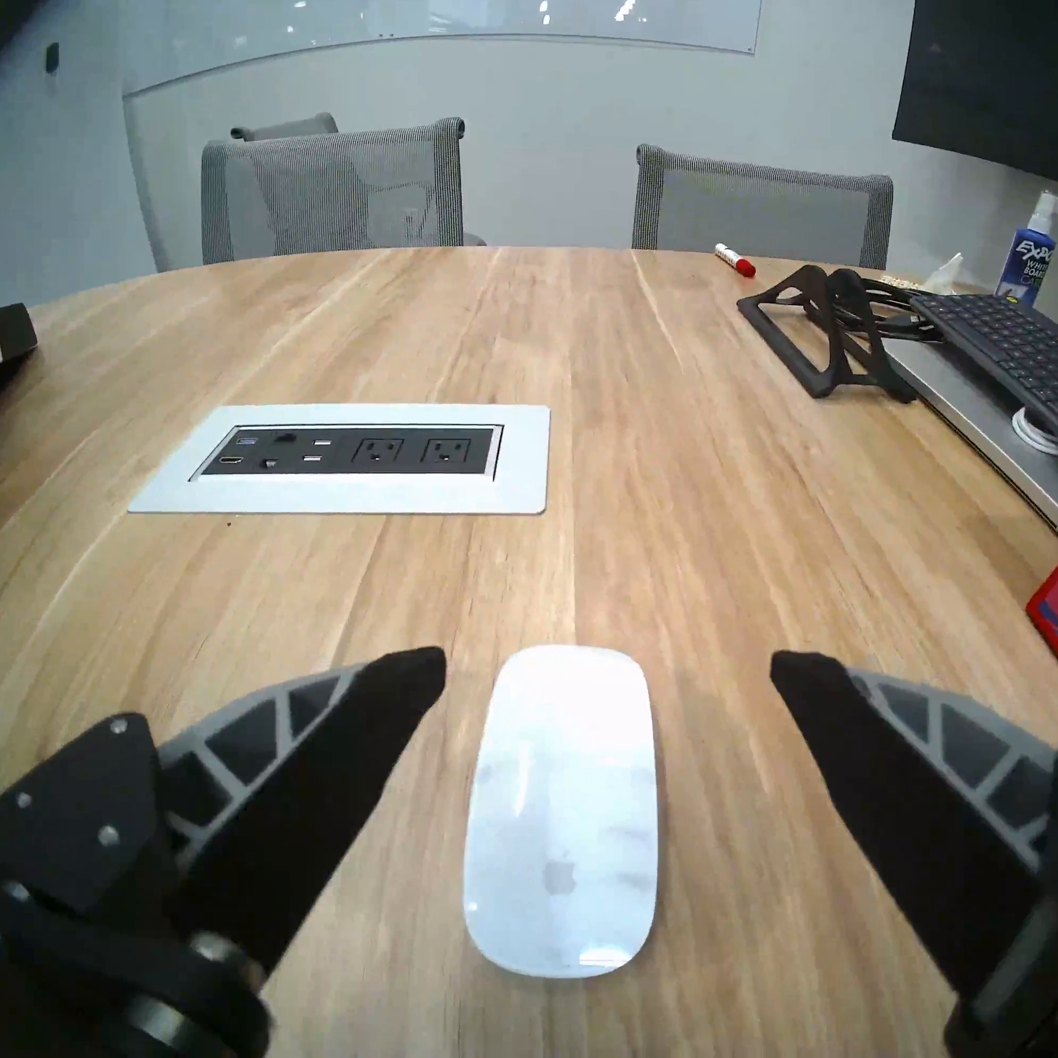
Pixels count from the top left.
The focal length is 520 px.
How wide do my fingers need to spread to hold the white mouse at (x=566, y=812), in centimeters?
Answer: 5.7 cm
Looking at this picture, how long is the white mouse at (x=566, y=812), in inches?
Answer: 4.3 in
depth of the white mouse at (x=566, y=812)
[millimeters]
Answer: 149 mm
